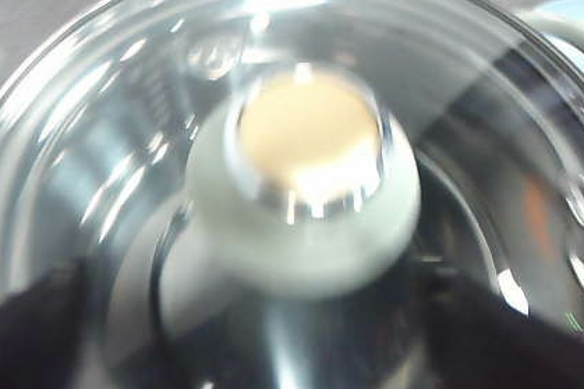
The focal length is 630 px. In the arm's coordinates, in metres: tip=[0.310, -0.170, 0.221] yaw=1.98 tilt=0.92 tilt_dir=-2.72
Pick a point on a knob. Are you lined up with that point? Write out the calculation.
Knob: pixel (301, 184)
Spot straight below the gripper: (258, 359)
Gap right in the picture ≈ 0.012 m
Gap up in the picture ≈ 0.025 m
Picture right, in the arm's axes = (cos(yaw), sin(yaw)) = (cos(1.98), sin(1.98)) = (-0.398, 0.917)
Picture up, in the arm's axes = (-sin(yaw), cos(yaw)) = (-0.917, -0.398)
Move = gap right × picture right + gap up × picture up = 0.012 × (-0.398, 0.917) + 0.025 × (-0.917, -0.398) = (-0.028, 0.001) m
New position = tip + move = (0.310, -0.170) + (-0.028, 0.001) = (0.282, -0.169) m
Length of the move = √((-0.028)² + 0.001²) = 0.028 m
Lined up (within 0.02 m)? 0.028 ≥ 0.02, so no
